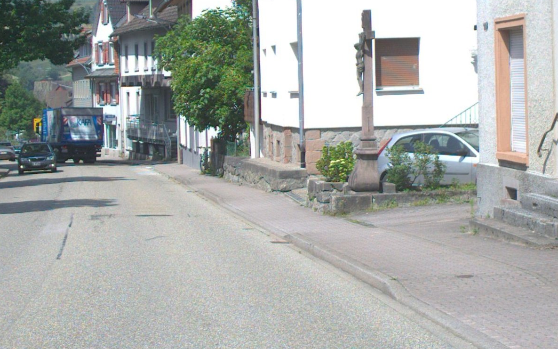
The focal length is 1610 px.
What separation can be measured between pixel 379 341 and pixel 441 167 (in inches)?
780

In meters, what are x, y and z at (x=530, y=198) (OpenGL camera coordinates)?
(3.84, -0.37, -24.68)

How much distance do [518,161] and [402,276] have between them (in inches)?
352

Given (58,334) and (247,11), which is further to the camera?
(247,11)

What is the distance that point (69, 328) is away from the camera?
1321 cm

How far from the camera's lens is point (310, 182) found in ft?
133

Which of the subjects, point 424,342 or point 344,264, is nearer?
point 424,342

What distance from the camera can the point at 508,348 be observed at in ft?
38.1

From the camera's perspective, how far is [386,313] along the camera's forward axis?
47.1 feet

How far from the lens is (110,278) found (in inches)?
716

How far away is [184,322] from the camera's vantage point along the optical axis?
13.8m

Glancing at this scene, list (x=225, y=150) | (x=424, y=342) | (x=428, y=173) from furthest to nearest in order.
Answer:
(x=225, y=150)
(x=428, y=173)
(x=424, y=342)

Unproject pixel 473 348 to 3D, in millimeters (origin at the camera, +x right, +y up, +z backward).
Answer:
(1437, -1275, -11938)

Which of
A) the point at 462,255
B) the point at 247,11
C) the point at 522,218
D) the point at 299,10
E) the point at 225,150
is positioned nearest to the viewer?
the point at 462,255

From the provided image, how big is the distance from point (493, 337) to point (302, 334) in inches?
61.2

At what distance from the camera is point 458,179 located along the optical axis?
3422 cm

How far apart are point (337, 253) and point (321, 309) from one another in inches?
259

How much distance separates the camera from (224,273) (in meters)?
18.8

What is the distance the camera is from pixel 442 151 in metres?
31.8

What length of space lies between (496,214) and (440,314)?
41.2ft

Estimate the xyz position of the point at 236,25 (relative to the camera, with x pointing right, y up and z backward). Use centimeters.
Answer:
(-151, 527, -5750)

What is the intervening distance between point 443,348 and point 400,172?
20065mm

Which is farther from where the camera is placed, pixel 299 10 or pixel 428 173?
pixel 299 10
